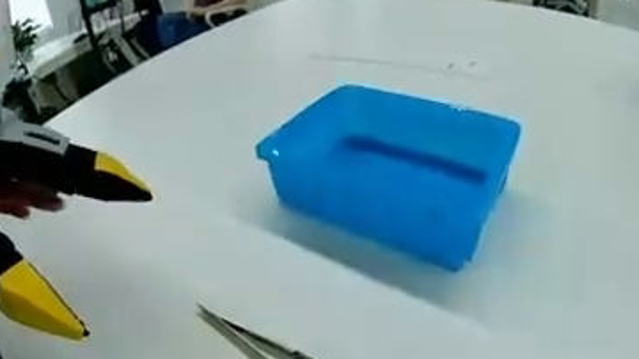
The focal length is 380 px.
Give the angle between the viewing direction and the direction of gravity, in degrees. ~53°
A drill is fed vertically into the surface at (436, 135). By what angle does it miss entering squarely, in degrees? ~79°
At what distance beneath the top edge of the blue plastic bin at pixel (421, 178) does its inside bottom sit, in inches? ~1.9 inches
